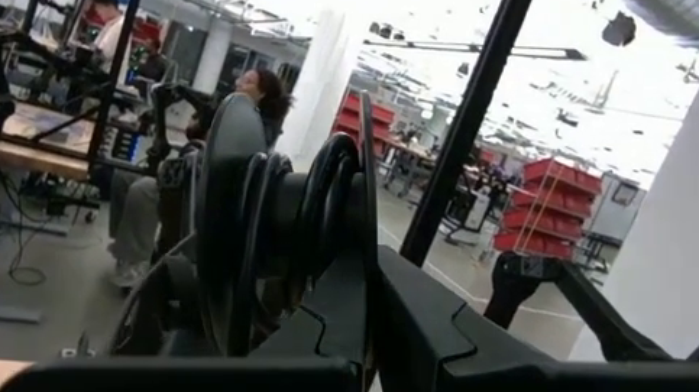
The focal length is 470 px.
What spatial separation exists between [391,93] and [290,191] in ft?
17.987

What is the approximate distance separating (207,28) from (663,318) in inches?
202.22

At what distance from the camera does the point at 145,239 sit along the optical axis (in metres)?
2.423

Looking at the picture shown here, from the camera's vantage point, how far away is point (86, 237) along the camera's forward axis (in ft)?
9.473

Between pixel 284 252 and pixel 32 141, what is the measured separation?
84.51 inches

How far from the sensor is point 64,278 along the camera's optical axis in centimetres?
238.0

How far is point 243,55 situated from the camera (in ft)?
17.936

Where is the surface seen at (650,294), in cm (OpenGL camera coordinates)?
(203.1, -66.5, -330.4)

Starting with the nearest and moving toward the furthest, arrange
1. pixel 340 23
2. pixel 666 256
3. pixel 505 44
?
pixel 505 44, pixel 666 256, pixel 340 23

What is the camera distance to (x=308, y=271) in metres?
0.114

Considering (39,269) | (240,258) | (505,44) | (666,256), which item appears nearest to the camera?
(240,258)

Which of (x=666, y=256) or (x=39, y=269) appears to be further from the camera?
(x=666, y=256)

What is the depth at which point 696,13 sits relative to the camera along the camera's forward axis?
346.2cm

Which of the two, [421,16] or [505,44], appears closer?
[505,44]

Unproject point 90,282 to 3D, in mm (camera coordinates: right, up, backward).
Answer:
(-1403, -471, -2448)

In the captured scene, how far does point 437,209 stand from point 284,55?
17.001 feet

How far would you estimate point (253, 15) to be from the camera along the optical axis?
5390mm

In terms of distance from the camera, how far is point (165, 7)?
5279 millimetres

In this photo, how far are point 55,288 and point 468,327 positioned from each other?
2701 millimetres

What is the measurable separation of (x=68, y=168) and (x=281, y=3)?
4.223 m

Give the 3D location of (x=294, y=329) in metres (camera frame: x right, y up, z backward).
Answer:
(-0.008, -0.019, -0.066)

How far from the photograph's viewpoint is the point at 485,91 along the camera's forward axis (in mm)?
719

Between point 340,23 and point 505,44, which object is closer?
point 505,44
